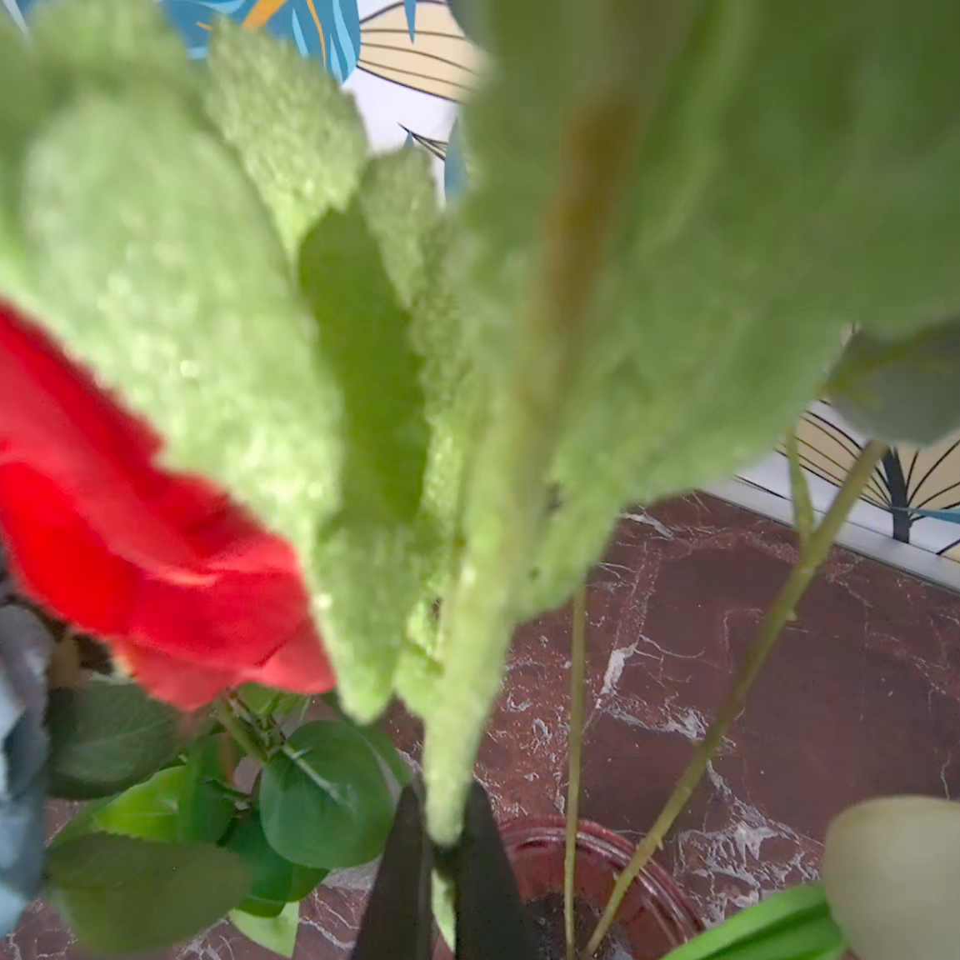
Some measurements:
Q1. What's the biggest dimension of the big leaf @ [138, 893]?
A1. 4.4 cm

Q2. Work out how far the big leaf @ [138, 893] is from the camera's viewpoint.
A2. 12.6 cm

